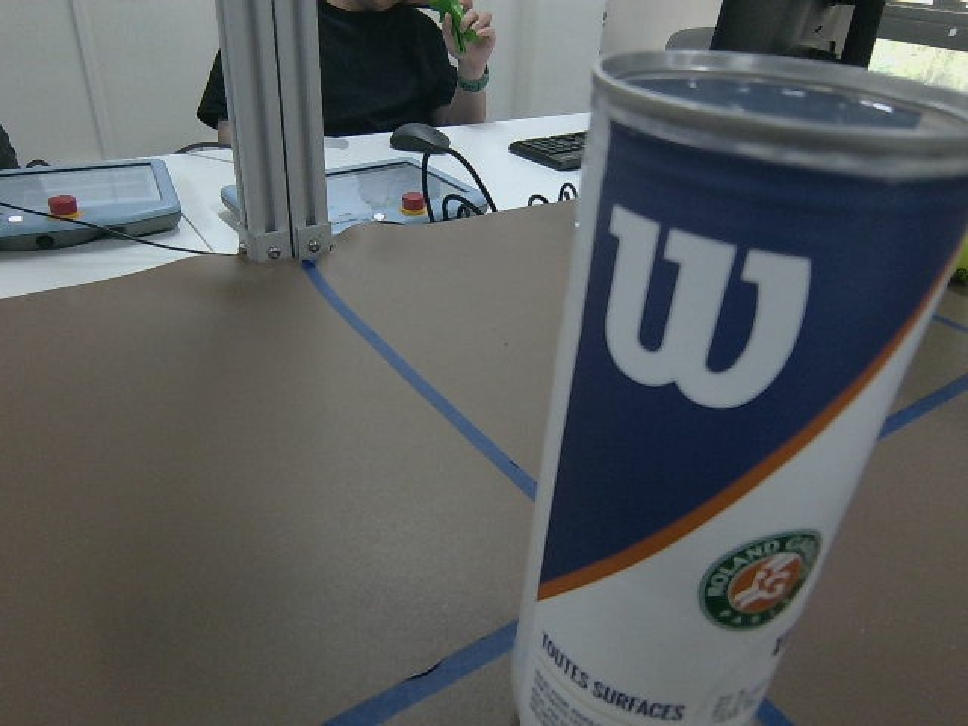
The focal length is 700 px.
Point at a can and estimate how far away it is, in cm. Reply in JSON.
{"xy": [775, 203], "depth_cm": 11.0}
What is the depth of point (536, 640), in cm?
19.6
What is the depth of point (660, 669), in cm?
16.9
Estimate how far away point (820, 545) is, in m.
0.155
